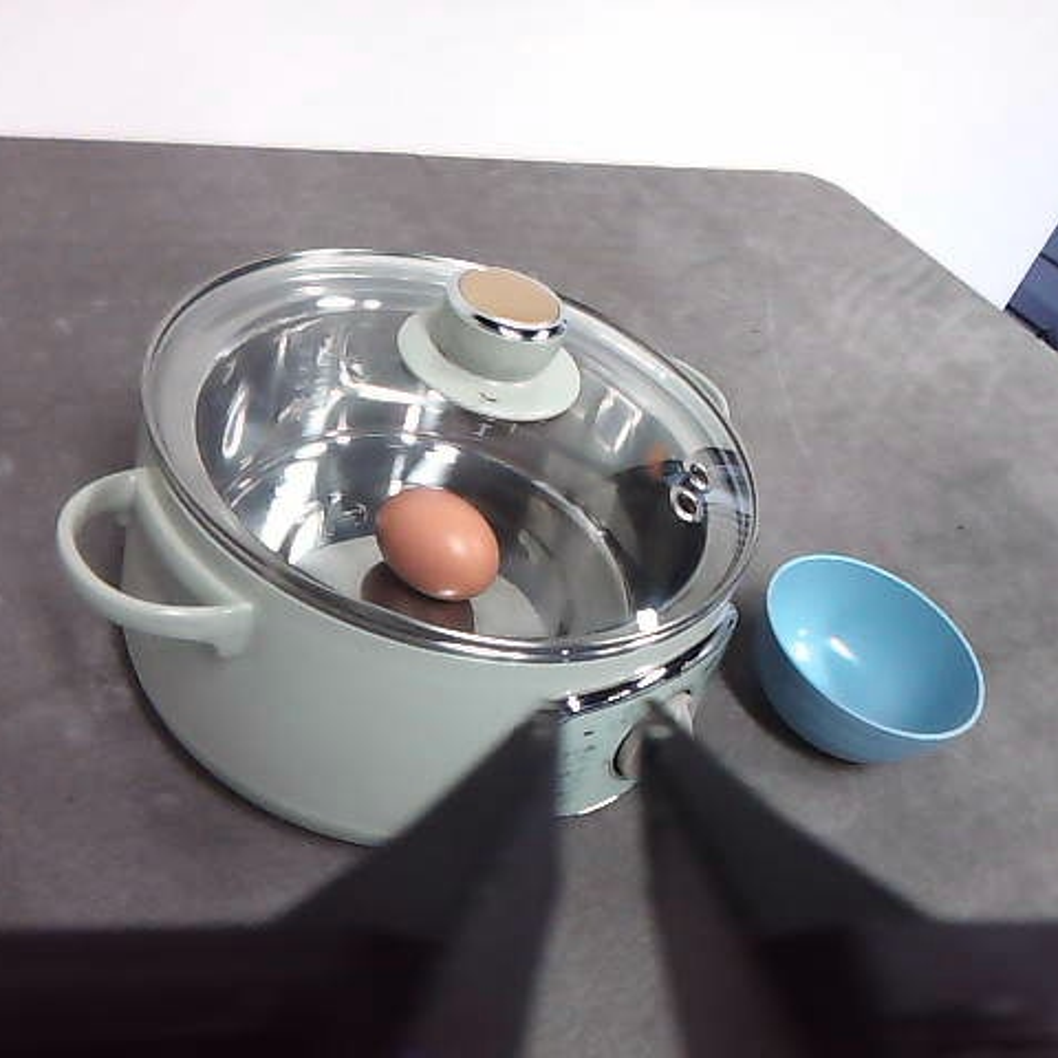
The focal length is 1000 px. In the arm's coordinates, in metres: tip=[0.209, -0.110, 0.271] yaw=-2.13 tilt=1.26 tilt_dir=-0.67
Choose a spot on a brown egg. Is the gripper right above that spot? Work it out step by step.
Brown egg: pixel (437, 545)
Spot straight below the gripper: below the image
Gap right in the image ~ -0.016 m
Gap up in the image ~ 0.229 m
Image right, in the arm's axes = (cos(yaw), sin(yaw)) = (cos(-2.13), sin(-2.13)) = (-0.531, -0.848)
Image up, in the arm's axes = (-sin(yaw), cos(yaw)) = (0.848, -0.531)
Move = gap right * image right + gap up * image up = -0.016 * (-0.531, -0.848) + 0.229 * (0.848, -0.531) = (0.203, -0.108) m
Goal = tip + move = (0.209, -0.110) + (0.203, -0.108) = (0.412, -0.218) m
Length of the move = sqrt(0.203**2 + (-0.108)**2) = 0.230 m
Lined up (within 0.02 m)? 0.230 >= 0.02, so no
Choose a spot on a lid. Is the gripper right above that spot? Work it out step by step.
Lid: pixel (607, 441)
Spot straight below the gripper: below the image
Gap right in the image ~ 0.053 m
Gap up in the image ~ 0.308 m
Image right, in the arm's axes = (cos(yaw), sin(yaw)) = (cos(-2.13), sin(-2.13)) = (-0.531, -0.848)
Image up, in the arm's axes = (-sin(yaw), cos(yaw)) = (0.848, -0.531)
Move = gap right * image right + gap up * image up = 0.053 * (-0.531, -0.848) + 0.308 * (0.848, -0.531) = (0.233, -0.208) m
Goal = tip + move = (0.209, -0.110) + (0.233, -0.208) = (0.442, -0.318) m
Length of the move = sqrt(0.233**2 + (-0.208)**2) = 0.312 m
Lined up (within 0.02 m)? 0.312 >= 0.02, so no
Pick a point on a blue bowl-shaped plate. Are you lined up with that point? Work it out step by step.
Blue bowl-shaped plate: pixel (873, 660)
Spot straight below the gripper: below the image
Gap right in the image ~ 0.229 m
Gap up in the image ~ 0.287 m
Image right, in the arm's axes = (cos(yaw), sin(yaw)) = (cos(-2.13), sin(-2.13)) = (-0.531, -0.848)
Image up, in the arm's axes = (-sin(yaw), cos(yaw)) = (0.848, -0.531)
Move = gap right * image right + gap up * image up = 0.229 * (-0.531, -0.848) + 0.287 * (0.848, -0.531) = (0.122, -0.347) m
Goal = tip + move = (0.209, -0.110) + (0.122, -0.347) = (0.331, -0.457) m
Length of the move = sqrt(0.122**2 + (-0.347)**2) = 0.368 m
Lined up (within 0.02 m)? 0.368 >= 0.02, so no
